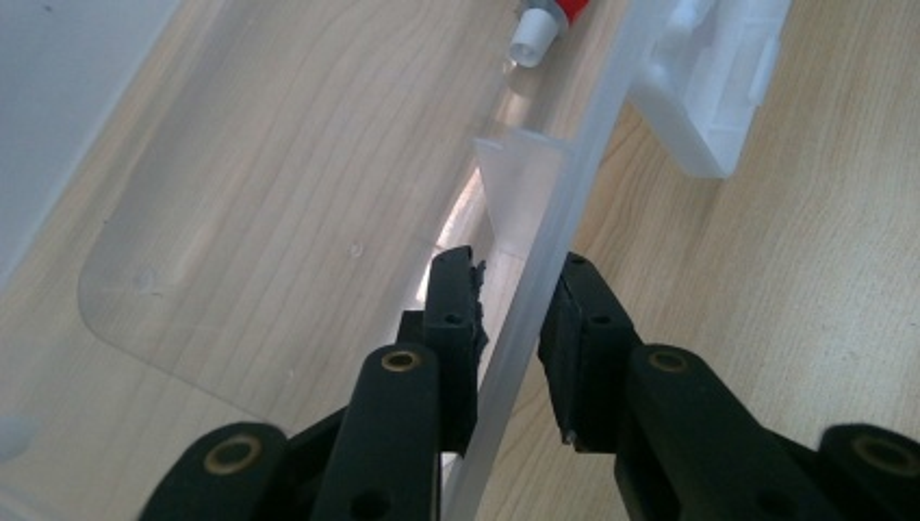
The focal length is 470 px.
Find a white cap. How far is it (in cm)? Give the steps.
Position in the image: (539, 27)
Edges: (516, 29), (547, 44)
Size in the image = sqrt((547 - 516)**2 + (44 - 29)**2) = 34 px
Real size ~ 1.3 cm
Depth = focal length * real size / size in the image = 470 * 1.3 / 34 = 18.0 cm
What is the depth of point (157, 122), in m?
0.208
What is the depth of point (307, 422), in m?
0.173
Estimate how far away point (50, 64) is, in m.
0.218
